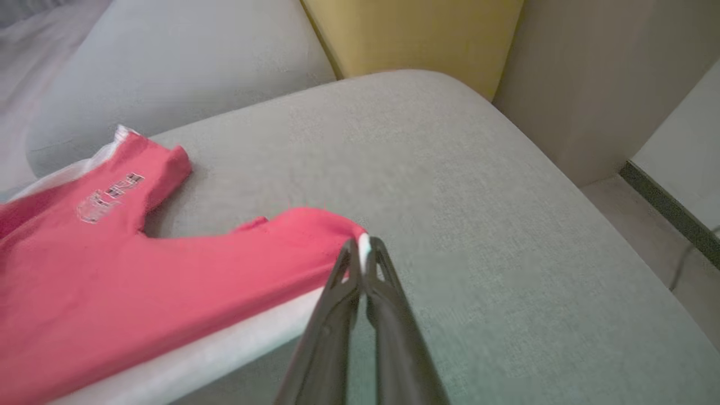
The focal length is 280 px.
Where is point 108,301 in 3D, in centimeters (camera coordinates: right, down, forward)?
(-17.6, 5.3, 18.8)

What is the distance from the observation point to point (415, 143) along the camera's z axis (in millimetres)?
290

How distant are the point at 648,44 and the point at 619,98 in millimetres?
92

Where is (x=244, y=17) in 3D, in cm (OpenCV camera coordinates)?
(-24.9, -44.6, 58.0)

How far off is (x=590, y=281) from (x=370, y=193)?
184mm

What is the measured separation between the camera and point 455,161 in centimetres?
27.3

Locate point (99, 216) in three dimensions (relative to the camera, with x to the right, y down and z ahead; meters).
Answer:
(-0.239, -0.008, 0.246)

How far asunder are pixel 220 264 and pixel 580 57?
21.98 inches

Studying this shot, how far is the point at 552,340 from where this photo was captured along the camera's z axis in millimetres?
181

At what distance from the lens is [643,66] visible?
0.38m

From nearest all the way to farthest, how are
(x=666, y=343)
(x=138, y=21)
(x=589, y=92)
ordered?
(x=666, y=343) < (x=589, y=92) < (x=138, y=21)

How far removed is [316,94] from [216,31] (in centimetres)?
35.7

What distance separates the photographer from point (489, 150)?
283 mm

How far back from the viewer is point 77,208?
258 mm

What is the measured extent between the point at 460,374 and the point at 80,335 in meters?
0.24

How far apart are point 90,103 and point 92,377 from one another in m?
0.52

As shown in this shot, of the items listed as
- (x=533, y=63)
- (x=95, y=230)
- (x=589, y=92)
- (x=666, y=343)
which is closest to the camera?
(x=666, y=343)

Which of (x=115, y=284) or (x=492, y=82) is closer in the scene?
(x=115, y=284)

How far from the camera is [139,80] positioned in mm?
464

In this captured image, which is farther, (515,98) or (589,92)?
(515,98)

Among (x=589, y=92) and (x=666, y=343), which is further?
(x=589, y=92)

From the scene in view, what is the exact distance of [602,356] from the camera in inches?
6.87

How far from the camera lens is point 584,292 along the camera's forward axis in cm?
19.6
